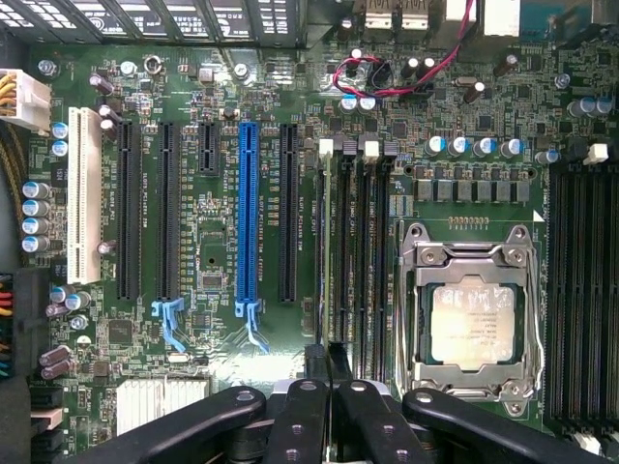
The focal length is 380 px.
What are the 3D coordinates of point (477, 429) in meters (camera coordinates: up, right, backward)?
(-0.045, 0.039, -0.088)

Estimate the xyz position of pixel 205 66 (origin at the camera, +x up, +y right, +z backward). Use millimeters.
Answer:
(89, -54, -199)

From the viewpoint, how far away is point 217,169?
19.4cm

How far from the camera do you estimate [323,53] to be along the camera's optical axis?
20.0 cm

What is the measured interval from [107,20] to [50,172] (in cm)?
8.1

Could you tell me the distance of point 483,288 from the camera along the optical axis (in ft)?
0.647

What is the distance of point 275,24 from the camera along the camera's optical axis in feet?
0.588

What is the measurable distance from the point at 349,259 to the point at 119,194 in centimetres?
12.2

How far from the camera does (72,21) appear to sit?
0.178m

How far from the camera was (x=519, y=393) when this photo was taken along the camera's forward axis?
199 millimetres

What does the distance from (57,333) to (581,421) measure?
0.924 feet

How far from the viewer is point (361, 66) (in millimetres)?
199

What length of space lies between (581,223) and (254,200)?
0.175m

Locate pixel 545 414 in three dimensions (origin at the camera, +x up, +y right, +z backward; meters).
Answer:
(-0.096, 0.128, -0.204)

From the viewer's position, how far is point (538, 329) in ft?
0.657

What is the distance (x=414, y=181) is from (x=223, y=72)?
0.379 feet

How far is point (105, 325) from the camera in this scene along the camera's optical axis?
199 mm

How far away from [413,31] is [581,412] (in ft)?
0.721
